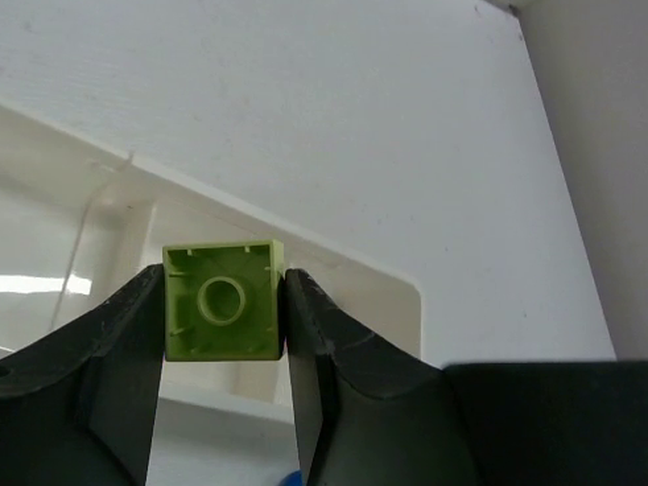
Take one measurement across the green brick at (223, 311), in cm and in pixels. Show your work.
True span ~ 3.0 cm
Endpoints: (223, 244), (223, 359)
Span in the image = 359 - 244 = 115 px
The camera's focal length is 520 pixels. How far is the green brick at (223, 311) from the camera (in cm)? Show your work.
Depth = focal length * true span / span in the image = 520 * 3.0 / 115 = 13.6 cm
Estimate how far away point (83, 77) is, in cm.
29.5
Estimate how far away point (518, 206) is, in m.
0.547
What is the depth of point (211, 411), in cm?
28.4
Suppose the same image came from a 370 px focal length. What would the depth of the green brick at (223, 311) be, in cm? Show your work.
Depth = focal length * true span / span in the image = 370 * 3.0 / 115 = 9.7 cm
